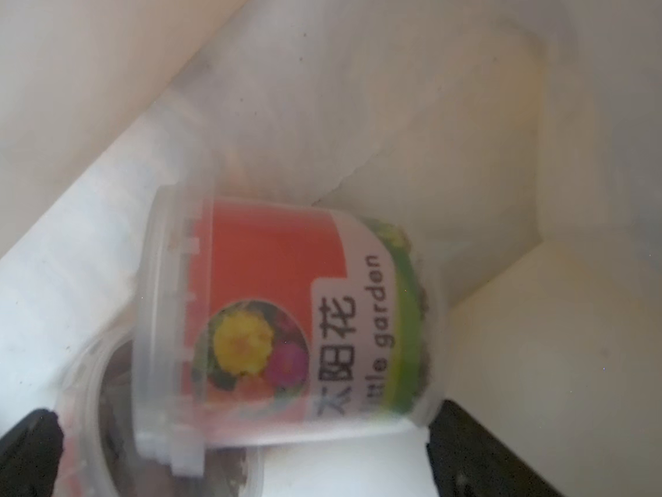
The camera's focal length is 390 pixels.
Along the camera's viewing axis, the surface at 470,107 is 137 millimeters out.
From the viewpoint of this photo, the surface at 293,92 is 125 millimeters away.
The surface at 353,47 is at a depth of 125 millimeters.
